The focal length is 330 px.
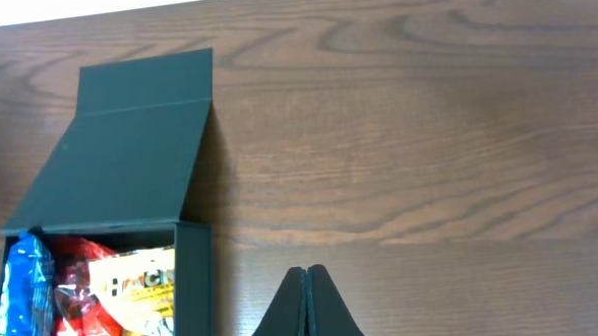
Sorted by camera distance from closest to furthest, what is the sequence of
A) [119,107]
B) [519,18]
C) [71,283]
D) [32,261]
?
[32,261], [71,283], [519,18], [119,107]

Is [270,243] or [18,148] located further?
[18,148]

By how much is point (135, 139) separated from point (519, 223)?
44.9 centimetres

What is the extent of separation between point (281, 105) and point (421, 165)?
18.7 cm

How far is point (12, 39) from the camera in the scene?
0.515 metres

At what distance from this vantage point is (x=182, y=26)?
1.551 ft

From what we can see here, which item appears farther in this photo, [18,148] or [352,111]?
[18,148]

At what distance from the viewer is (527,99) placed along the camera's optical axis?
37.7 cm

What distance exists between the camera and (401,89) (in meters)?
0.403

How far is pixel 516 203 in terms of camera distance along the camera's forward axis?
0.353 metres

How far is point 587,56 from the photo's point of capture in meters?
0.378

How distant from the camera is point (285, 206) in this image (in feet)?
1.283

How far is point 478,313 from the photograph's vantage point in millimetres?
335

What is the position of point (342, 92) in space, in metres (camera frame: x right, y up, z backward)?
(0.054, 0.094, -0.414)

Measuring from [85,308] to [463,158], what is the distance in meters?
0.449

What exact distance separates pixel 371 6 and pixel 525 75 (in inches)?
8.15

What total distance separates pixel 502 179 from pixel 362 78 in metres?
0.199

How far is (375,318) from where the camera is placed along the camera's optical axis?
0.349m

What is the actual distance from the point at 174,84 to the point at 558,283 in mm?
507

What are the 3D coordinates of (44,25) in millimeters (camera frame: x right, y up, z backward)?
(-395, 221, -512)

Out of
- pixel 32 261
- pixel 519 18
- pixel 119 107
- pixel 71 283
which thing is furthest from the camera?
pixel 119 107

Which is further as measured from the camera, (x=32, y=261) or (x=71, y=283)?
(x=71, y=283)

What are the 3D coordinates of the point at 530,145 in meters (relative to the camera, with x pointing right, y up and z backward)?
(0.260, 0.025, -0.365)
